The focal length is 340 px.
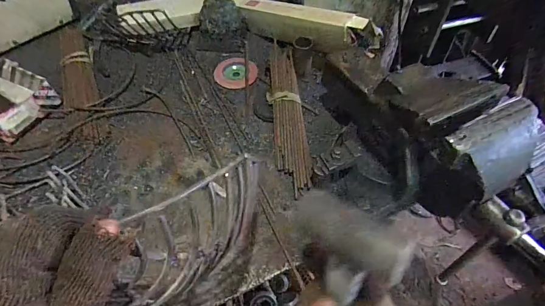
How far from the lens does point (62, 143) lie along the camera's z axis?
2.049 feet

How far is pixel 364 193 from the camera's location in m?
0.54

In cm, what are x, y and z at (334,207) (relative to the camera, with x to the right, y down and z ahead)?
(10.4, 9.1, 56.4)

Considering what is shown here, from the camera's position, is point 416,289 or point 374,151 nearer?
point 374,151

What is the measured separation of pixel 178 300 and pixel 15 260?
12.43 inches

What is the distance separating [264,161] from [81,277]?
432mm

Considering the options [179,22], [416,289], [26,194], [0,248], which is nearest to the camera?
[0,248]

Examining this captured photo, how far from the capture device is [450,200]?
0.45 metres

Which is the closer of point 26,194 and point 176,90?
point 26,194

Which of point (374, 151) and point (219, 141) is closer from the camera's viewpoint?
point (374, 151)

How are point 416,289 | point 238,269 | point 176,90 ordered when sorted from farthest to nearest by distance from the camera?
point 416,289 → point 176,90 → point 238,269

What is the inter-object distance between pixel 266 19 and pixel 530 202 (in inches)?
38.59

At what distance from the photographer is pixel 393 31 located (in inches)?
64.16

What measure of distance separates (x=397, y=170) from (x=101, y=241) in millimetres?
398

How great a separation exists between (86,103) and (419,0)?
4.064ft

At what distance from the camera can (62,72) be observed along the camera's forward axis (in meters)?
0.74

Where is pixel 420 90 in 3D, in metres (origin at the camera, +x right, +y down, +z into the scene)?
(0.186, -0.078, 0.427)

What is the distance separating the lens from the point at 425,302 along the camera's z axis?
49.32 inches

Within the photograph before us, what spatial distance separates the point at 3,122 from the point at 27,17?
322 millimetres

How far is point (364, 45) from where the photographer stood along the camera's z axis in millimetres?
630

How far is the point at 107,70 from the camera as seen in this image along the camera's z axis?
0.75 m

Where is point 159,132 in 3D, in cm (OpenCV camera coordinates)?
(-21.7, -4.0, 65.1)

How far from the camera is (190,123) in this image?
2.169 feet
